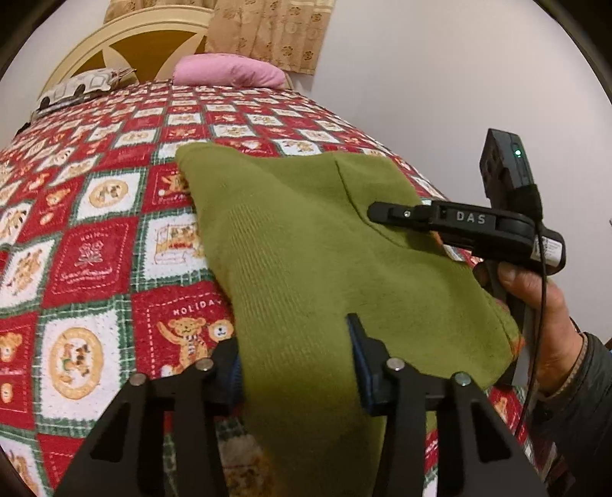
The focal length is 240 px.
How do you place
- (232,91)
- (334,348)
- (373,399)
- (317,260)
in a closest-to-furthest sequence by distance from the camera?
(373,399), (334,348), (317,260), (232,91)

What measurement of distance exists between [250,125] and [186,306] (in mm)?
426

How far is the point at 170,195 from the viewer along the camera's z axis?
21.3 centimetres

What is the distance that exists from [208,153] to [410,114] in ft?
4.19

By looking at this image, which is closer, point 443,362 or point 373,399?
point 373,399

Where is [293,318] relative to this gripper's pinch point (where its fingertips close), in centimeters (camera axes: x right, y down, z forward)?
(-0.2, -1.2, -3.8)

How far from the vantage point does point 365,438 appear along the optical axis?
0.07 m

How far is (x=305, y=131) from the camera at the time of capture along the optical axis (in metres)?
0.47

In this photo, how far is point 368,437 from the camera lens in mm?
69

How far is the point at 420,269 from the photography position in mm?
161

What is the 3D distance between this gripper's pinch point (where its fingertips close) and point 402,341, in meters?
0.07

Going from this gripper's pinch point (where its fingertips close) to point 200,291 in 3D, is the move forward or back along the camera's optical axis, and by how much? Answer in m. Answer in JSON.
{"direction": "forward", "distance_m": 0.022}

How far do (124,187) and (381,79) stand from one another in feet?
4.98

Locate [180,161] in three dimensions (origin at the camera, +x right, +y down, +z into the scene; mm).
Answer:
(-130, -109, 216)

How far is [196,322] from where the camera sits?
0.14 meters

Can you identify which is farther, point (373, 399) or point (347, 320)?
point (347, 320)

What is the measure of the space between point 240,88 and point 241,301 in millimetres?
1098

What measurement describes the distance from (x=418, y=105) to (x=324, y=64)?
2.698 feet

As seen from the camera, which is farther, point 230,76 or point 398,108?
point 398,108

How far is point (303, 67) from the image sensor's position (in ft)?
3.96

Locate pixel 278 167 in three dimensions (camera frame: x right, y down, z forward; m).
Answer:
(-0.020, -0.089, 0.209)

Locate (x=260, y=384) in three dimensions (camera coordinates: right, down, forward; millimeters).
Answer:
(-14, 46, 78)

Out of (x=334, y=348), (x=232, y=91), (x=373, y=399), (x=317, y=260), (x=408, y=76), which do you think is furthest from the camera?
(x=408, y=76)

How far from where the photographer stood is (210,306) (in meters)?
0.15

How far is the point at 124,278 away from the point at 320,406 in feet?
0.52

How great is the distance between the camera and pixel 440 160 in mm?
949

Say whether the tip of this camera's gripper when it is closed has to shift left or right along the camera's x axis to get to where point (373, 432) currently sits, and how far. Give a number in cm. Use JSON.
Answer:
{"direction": "right", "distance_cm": 3.0}
